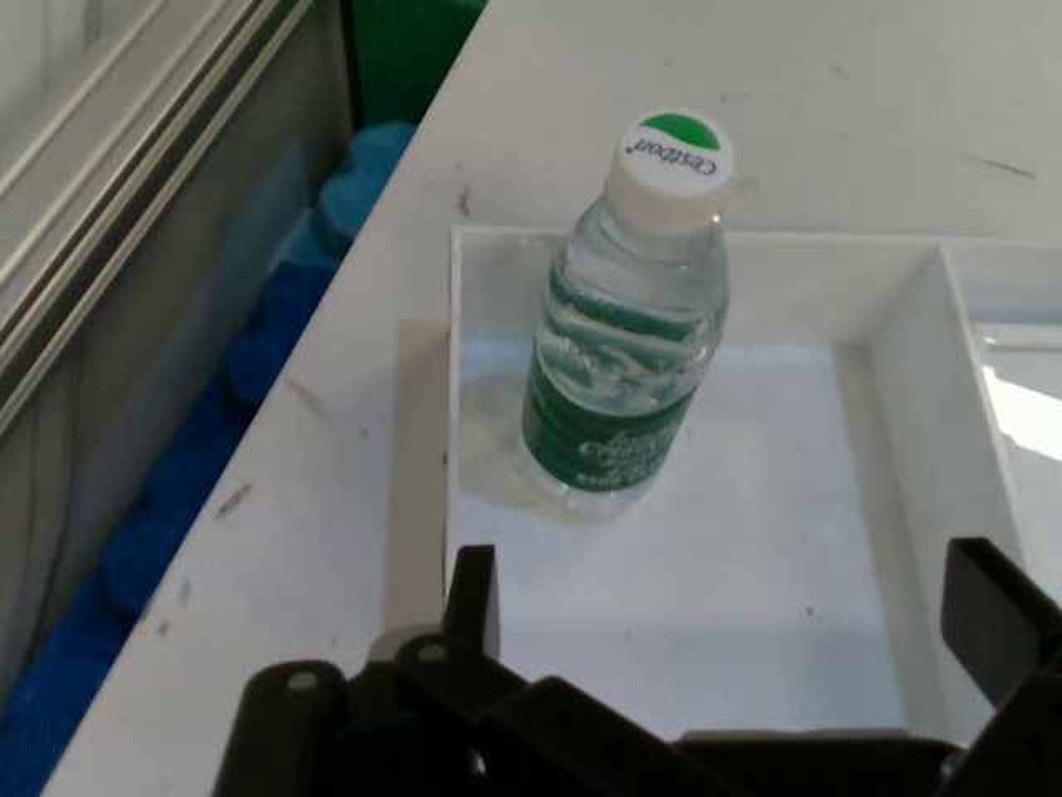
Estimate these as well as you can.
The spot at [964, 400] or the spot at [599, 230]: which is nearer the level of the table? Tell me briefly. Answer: It's the spot at [964, 400].
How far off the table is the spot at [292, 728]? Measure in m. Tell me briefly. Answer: It's 0.26 metres up.
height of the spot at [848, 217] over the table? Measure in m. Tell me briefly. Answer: Its height is 0.00 metres.
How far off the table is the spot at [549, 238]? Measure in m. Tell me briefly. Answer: Its height is 0.08 metres.
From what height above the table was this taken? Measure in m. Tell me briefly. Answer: The camera is at 0.38 metres.
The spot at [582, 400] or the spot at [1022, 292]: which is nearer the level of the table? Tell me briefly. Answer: The spot at [1022, 292] is lower.
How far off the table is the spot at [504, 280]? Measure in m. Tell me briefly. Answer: It's 0.05 metres up.
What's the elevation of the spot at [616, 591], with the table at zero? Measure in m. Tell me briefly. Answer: Its height is 0.00 metres.
